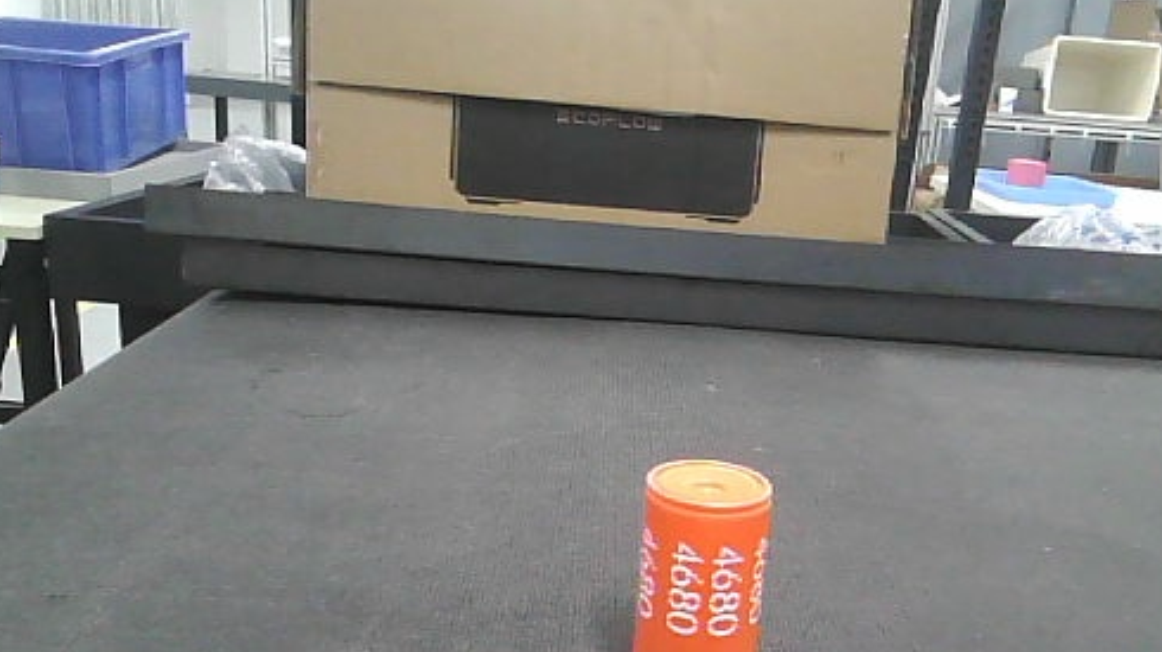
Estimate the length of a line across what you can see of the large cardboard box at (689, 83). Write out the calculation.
Actual size ~ 45.6 cm
Edge pixels: (307, 52), (903, 101)
Apparent size = sqrt((903 - 307)**2 + (101 - 52)**2) = 598 px
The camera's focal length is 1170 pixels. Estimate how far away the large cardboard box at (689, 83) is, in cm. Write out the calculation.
Depth = focal length * actual size / apparent size = 1170 * 45.6 / 598 = 89.2 cm
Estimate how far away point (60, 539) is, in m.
0.517
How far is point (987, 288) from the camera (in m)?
0.926
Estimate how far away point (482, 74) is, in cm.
89.2
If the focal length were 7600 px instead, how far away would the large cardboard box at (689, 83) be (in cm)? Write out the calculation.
Depth = focal length * actual size / apparent size = 7600 * 45.6 / 598 = 579.5 cm
